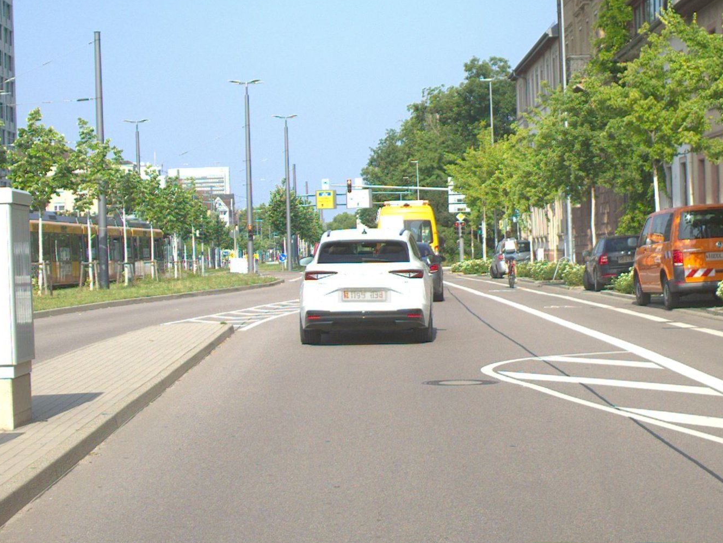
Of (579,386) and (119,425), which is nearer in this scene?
(119,425)

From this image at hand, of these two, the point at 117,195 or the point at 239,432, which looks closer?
the point at 239,432

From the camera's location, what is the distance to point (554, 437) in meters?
14.5

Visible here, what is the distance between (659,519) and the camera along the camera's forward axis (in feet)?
34.3

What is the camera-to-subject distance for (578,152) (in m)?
56.4

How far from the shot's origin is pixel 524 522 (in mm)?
10298

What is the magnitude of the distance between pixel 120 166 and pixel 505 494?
182ft

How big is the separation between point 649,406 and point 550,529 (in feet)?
22.7

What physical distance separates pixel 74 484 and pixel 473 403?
247 inches

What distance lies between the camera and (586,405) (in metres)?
17.0

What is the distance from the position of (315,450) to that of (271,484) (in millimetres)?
1972

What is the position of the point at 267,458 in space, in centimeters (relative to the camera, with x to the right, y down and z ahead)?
(-66, 132, 1320)

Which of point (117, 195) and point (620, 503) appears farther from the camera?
point (117, 195)

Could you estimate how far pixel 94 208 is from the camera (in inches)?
2575

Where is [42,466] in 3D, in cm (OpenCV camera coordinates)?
(-203, 123, 1188)

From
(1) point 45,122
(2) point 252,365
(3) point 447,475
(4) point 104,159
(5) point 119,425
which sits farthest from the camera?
(4) point 104,159

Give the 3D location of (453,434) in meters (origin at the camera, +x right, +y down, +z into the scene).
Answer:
(0.73, 1.27, 14.67)

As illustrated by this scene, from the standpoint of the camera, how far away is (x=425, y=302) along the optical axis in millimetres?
24655

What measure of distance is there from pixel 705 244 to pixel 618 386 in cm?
1724

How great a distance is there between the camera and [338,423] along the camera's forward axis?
1546 centimetres

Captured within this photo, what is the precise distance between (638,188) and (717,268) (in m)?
33.8

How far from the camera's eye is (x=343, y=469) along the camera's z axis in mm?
12595

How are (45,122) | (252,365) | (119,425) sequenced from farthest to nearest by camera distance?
(45,122), (252,365), (119,425)
